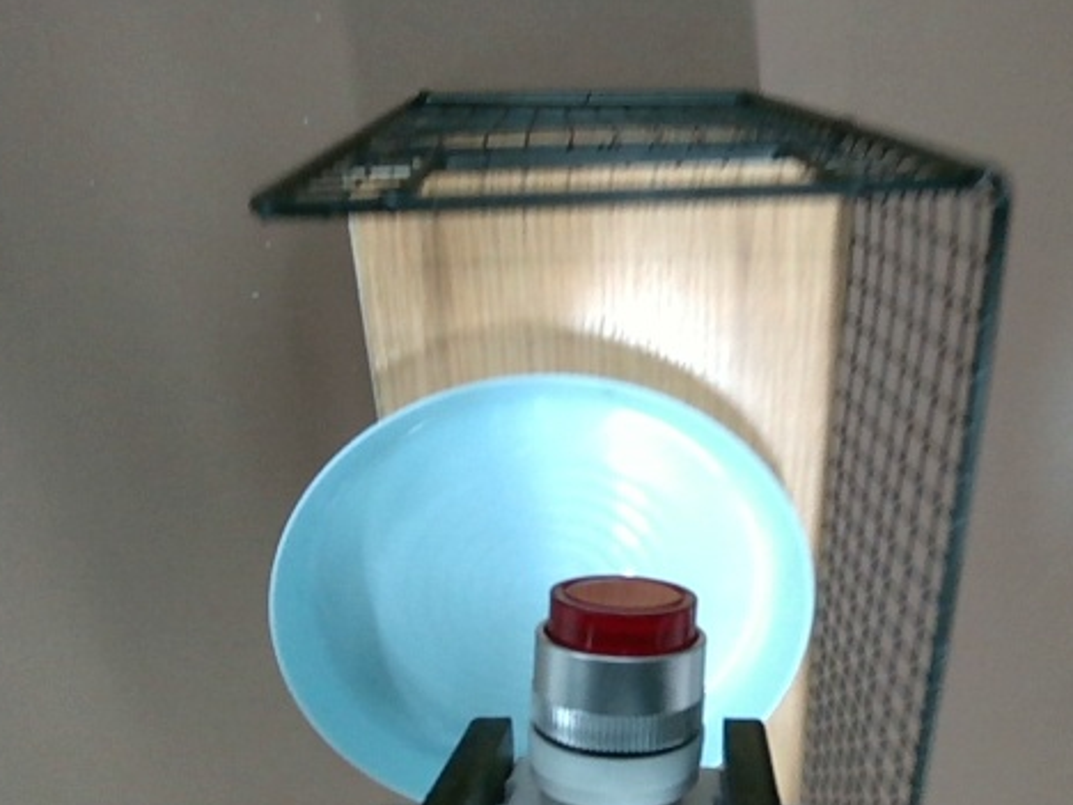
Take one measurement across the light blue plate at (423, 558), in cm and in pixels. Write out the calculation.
Real size ≈ 17.9 cm
Edge pixels: (270, 612), (807, 546)
Size in the image = √((807 − 270)² + (612 − 546)²) = 541 px
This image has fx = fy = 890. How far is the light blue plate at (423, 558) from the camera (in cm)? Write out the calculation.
Depth = focal length × real size ÷ size in the image = 890 × 17.9 ÷ 541 = 29.4 cm
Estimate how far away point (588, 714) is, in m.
0.133
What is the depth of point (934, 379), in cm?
47.2
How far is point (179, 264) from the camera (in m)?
0.407
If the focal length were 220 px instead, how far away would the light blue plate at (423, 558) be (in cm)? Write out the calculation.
Depth = focal length × real size ÷ size in the image = 220 × 17.9 ÷ 541 = 7.3 cm
